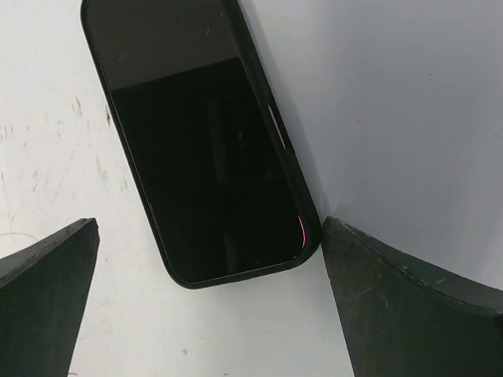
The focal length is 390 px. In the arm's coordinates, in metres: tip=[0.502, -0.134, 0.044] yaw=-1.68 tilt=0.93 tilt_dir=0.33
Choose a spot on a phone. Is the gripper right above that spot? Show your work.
Phone: pixel (222, 186)
Going straight down, the gripper lands at: (229, 218)
Offset right in the picture ≈ -0.004 m
Offset up in the picture ≈ 0.014 m
Picture right, in the arm's axes = (cos(yaw), sin(yaw)) = (cos(-1.68), sin(-1.68)) = (-0.109, -0.994)
Picture up, in the arm's axes = (-sin(yaw), cos(yaw)) = (0.994, -0.109)
Move = offset right · picture right + offset up · picture up = -0.004 · (-0.109, -0.994) + 0.014 · (0.994, -0.109) = (0.014, 0.002) m
New position = tip + move = (0.502, -0.134) + (0.014, 0.002) = (0.516, -0.132) m
Length of the move = √(0.014² + 0.002²) = 0.014 m
Lined up (within 0.02 m)? 0.014 < 0.02, so yes
